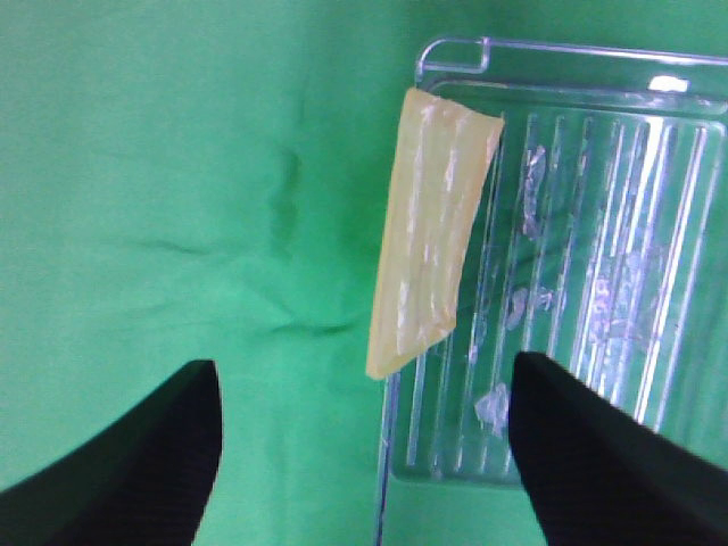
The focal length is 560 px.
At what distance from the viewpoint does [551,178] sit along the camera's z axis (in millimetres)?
228

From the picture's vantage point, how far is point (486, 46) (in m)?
0.216

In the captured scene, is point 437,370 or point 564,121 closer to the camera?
point 564,121

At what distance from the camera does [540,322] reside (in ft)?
0.800

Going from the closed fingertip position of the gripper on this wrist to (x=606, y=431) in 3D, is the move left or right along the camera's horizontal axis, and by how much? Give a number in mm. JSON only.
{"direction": "right", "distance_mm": 37}

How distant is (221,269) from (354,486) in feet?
0.398

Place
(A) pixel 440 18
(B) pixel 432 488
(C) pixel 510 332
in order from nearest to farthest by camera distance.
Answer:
1. (A) pixel 440 18
2. (C) pixel 510 332
3. (B) pixel 432 488

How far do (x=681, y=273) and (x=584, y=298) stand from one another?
0.041m

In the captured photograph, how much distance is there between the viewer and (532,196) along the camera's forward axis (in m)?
0.230

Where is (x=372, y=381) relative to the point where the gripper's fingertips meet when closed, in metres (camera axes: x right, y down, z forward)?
(0.005, 0.029, 0.133)

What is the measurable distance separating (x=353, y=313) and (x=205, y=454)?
0.139 meters

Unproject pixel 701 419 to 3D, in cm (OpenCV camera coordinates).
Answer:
(15.2, 7.7, 25.4)

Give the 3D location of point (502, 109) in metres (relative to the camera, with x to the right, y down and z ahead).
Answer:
(0.055, -0.054, 0.222)

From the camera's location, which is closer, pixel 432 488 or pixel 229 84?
pixel 229 84

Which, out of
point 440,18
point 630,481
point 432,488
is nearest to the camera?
point 630,481

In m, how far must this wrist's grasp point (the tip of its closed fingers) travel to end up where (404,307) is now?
0.065

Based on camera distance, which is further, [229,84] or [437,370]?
[437,370]

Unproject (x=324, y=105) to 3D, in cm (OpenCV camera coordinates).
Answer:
(-1.5, -5.7, 22.3)

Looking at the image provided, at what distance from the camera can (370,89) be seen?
221 millimetres

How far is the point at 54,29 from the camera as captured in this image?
217 millimetres

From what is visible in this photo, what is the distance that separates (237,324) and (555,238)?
0.141m

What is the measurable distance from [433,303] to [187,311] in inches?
4.32

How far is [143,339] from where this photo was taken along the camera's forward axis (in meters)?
0.250

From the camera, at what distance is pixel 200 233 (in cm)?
23.7

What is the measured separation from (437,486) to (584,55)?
199mm

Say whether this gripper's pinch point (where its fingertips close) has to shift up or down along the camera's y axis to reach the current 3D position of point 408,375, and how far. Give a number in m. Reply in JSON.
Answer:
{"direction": "down", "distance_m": 0.026}

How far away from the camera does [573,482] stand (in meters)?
0.092
